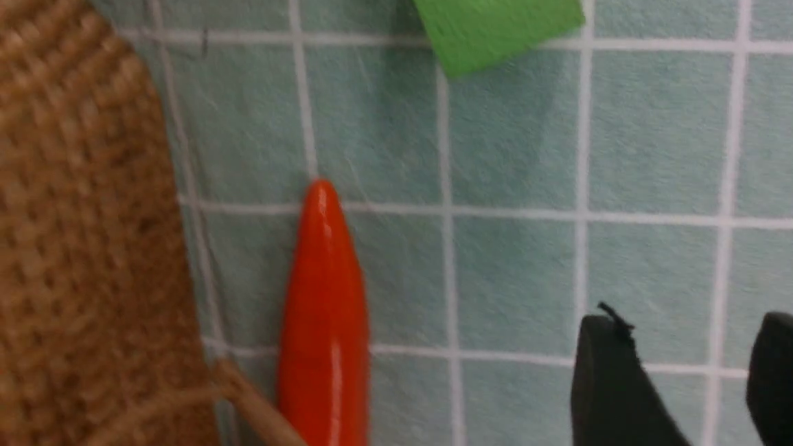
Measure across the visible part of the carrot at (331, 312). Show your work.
Real size ~ 2.5 cm
Edge pixels: (283, 312), (367, 312)
Apparent size = 367 - 283 = 84 px
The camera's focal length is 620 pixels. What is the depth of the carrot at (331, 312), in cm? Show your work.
Depth = focal length * real size / apparent size = 620 * 2.5 / 84 = 18.5 cm
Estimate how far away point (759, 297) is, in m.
0.184
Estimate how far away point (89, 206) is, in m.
0.158
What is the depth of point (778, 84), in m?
0.167
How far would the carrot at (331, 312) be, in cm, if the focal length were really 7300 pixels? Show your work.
Depth = focal length * real size / apparent size = 7300 * 2.5 / 84 = 217.3 cm
